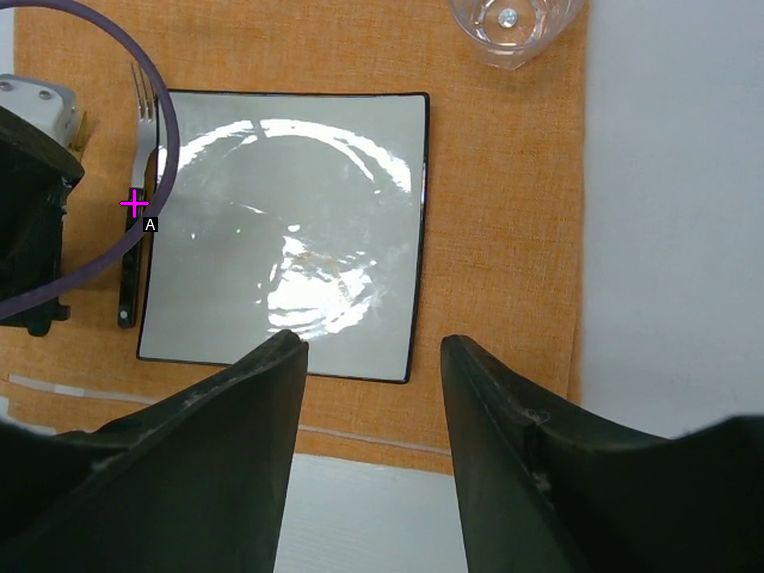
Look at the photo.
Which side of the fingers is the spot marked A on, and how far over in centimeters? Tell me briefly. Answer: I'd say 19.7 cm to the left.
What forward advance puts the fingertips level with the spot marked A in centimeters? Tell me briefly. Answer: Roughly 21.1 cm.
